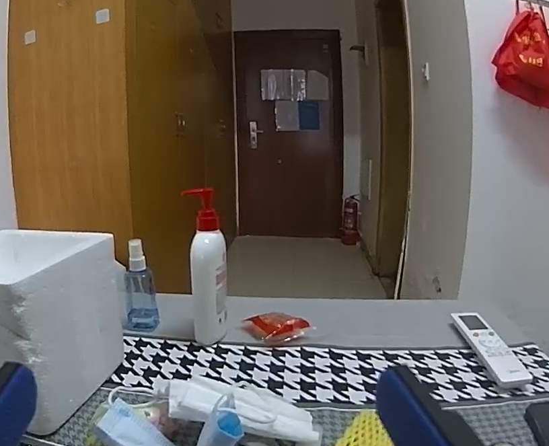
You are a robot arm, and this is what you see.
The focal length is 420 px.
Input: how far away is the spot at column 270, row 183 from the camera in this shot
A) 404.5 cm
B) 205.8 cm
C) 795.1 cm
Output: A
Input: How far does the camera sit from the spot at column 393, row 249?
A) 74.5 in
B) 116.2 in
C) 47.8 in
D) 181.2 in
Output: B
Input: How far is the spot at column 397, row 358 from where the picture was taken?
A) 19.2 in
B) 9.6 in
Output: A
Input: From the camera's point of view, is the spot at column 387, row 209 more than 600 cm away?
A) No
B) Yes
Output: A
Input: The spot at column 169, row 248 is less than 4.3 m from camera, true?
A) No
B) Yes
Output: B
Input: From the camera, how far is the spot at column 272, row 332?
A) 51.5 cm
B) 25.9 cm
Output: A
